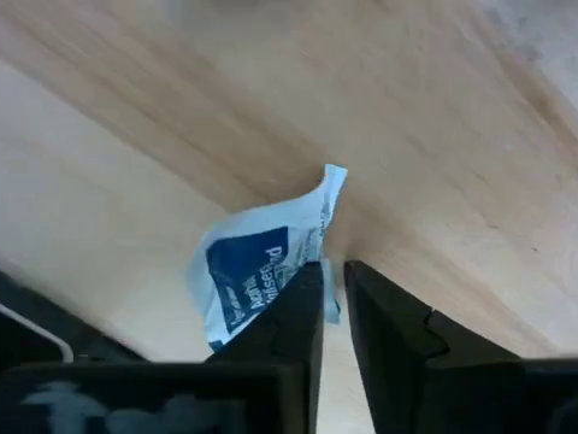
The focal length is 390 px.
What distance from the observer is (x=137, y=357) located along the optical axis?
11.8 centimetres

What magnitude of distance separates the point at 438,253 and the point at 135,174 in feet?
0.244

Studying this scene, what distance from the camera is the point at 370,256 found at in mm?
96

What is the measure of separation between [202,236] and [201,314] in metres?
0.022

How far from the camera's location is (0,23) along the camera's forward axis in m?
0.079

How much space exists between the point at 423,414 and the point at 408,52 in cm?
6.4

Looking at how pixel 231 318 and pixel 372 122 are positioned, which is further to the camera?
pixel 231 318

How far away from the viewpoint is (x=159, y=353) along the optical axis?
11.6 centimetres

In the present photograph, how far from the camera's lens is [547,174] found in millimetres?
81

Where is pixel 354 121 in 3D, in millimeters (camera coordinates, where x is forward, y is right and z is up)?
(81, 14, 20)

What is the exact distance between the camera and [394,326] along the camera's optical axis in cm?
7.2

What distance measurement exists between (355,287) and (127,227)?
5.8 cm

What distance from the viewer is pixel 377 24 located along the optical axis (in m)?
0.072

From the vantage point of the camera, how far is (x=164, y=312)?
108mm

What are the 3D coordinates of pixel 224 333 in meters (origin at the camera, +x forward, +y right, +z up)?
(0.106, -0.017, -0.031)

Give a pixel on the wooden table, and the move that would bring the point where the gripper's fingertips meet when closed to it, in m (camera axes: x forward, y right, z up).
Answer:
(467,181), offset (-0.024, 0.023, 0.026)

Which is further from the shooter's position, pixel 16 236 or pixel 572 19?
pixel 16 236
